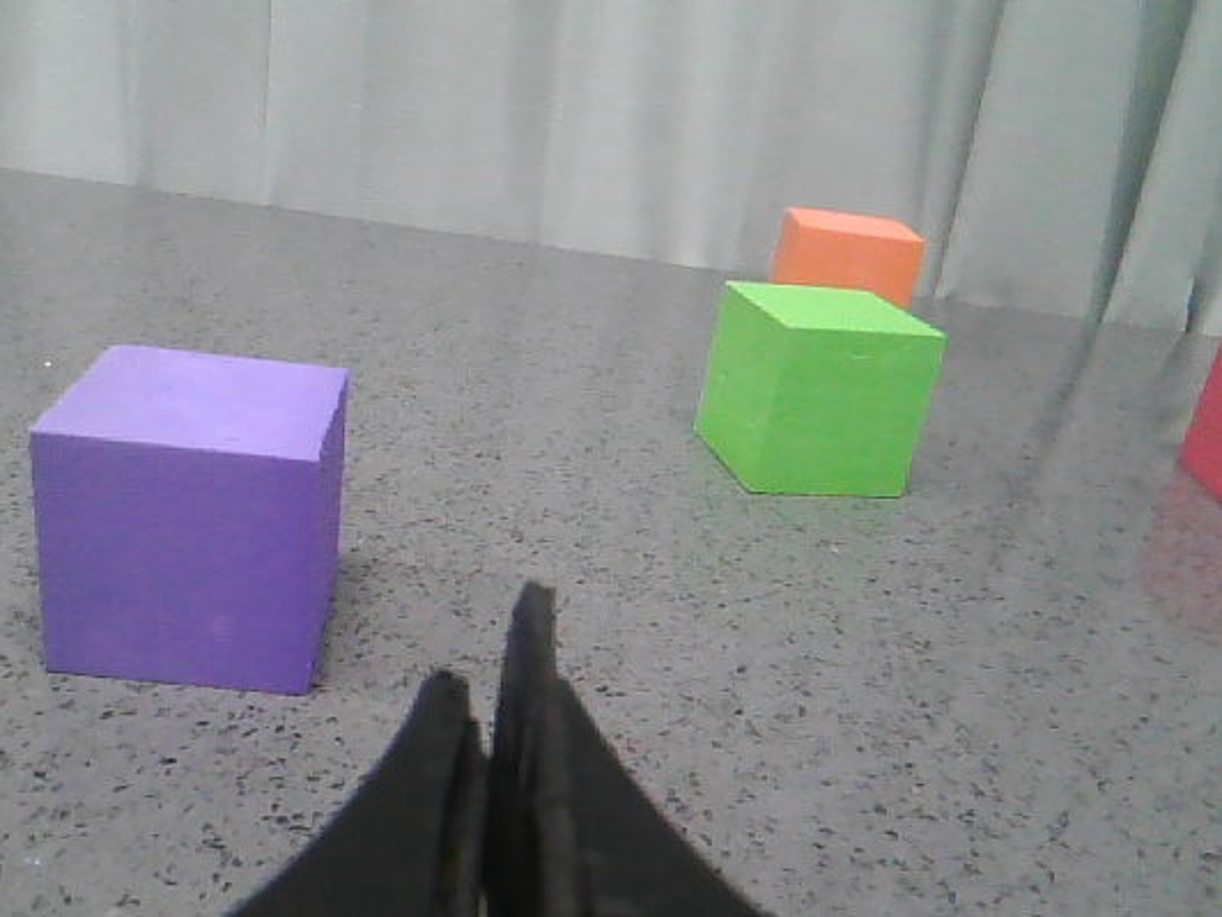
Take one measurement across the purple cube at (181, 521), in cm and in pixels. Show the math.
True span ≈ 8.3 cm
Endpoints: (167, 682), (197, 352)
Span in the image = √((197 − 167)² + (682 − 352)²) = 331 px
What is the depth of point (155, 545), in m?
0.244
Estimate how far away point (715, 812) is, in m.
0.241
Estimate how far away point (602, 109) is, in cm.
71.1
